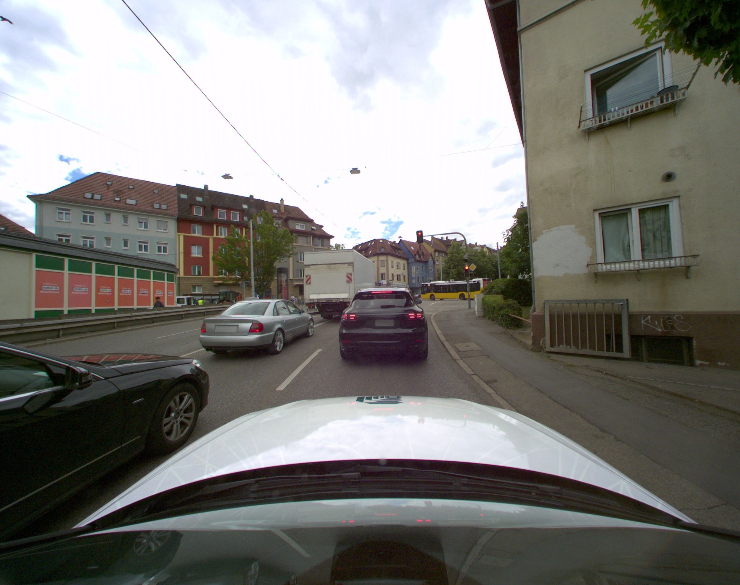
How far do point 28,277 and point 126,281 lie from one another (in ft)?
14.2

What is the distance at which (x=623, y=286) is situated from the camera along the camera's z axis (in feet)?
18.0

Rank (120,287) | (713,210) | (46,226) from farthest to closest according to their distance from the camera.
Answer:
(46,226)
(120,287)
(713,210)

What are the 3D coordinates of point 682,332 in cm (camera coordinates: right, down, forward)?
(549, 73, 494)

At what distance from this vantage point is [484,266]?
6887 centimetres

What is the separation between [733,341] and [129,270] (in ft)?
73.2

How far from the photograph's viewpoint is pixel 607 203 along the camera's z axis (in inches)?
222

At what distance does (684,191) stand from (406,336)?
5.70 metres

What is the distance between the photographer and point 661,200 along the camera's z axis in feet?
17.2

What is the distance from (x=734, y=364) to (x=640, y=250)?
2301 mm

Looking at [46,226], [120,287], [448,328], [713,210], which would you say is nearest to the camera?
[713,210]

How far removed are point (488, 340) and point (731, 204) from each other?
4.88 meters

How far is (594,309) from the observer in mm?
5623

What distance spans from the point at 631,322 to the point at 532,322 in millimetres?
1677

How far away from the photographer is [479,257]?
227 ft

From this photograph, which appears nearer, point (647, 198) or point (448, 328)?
point (647, 198)

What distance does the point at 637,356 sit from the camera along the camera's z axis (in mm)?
5498

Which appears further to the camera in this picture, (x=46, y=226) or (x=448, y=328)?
(x=46, y=226)

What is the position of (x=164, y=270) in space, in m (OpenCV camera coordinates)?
(-13.61, -1.28, 17.84)

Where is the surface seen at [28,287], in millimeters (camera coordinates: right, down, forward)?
(-13458, -145, 10750)

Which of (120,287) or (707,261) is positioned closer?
(707,261)

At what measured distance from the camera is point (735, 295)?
4.68m

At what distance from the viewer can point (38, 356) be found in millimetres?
1733
